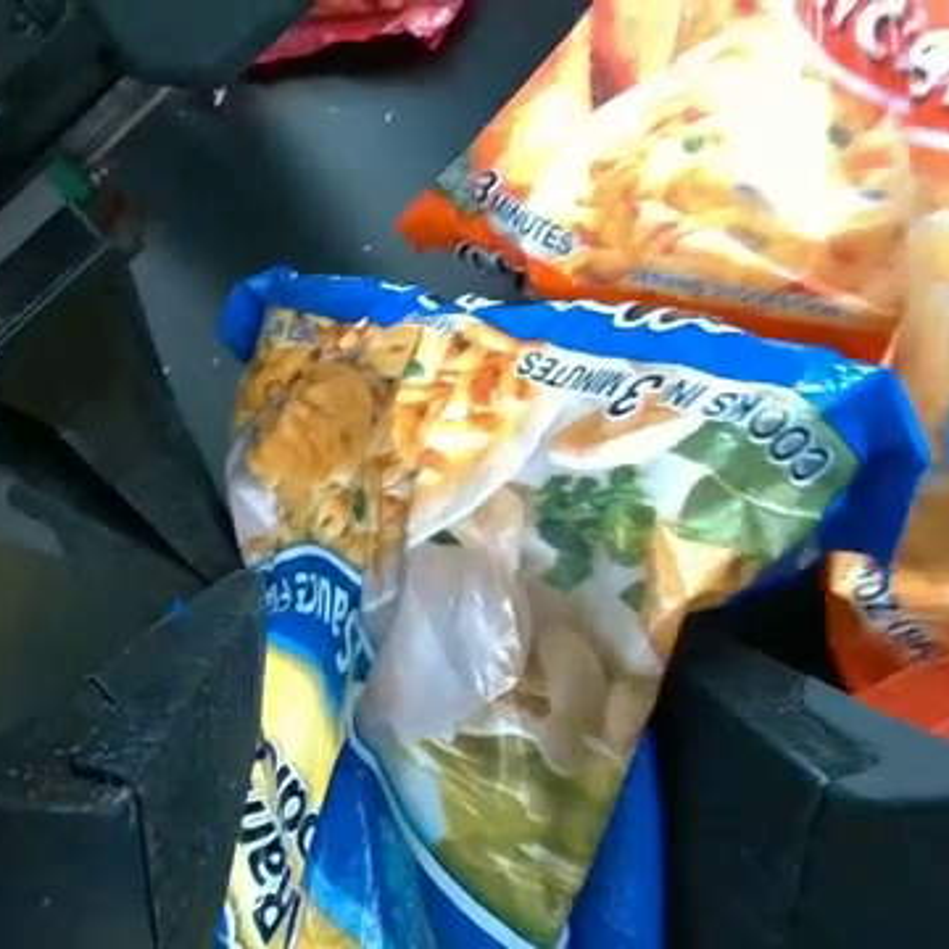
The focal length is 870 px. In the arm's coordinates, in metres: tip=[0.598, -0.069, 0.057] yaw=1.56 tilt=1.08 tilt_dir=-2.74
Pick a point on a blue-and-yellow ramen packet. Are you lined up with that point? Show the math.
Blue-and-yellow ramen packet: pixel (507, 570)
Spot straight below the gripper: (437, 618)
Gap right in the picture ≈ 0.017 m
Gap up in the picture ≈ -0.004 m
Picture right, in the arm's axes = (cos(yaw), sin(yaw)) = (cos(1.56), sin(1.56)) = (0.011, 1.000)
Picture up, in the arm's axes = (-sin(yaw), cos(yaw)) = (-1.000, 0.011)
Move = gap right × picture right + gap up × picture up = 0.017 × (0.011, 1.000) + (-0.004) × (-1.000, 0.011) = (0.004, 0.017) m
Goal = tip + move = (0.598, -0.069) + (0.004, 0.017) = (0.602, -0.052) m
Distance to move = √(0.004² + 0.017²) = 0.017 m
Lined up (within 0.02 m)? 0.017 < 0.02, so yes
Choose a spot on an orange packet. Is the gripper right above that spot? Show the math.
Orange packet: pixel (836, 238)
Spot straight below the gripper: (437, 618)
Gap right in the picture ≈ 0.057 m
Gap up in the picture ≈ 0.035 m
Picture right, in the arm's axes = (cos(yaw), sin(yaw)) = (cos(1.56), sin(1.56)) = (0.011, 1.000)
Picture up, in the arm's axes = (-sin(yaw), cos(yaw)) = (-1.000, 0.011)
Move = gap right × picture right + gap up × picture up = 0.057 × (0.011, 1.000) + 0.035 × (-1.000, 0.011) = (-0.034, 0.057) m
Goal = tip + move = (0.598, -0.069) + (-0.034, 0.057) = (0.564, -0.012) m
Distance to move = √((-0.034)² + 0.057²) = 0.066 m
Lined up (within 0.02 m)? 0.066 ≥ 0.02, so no
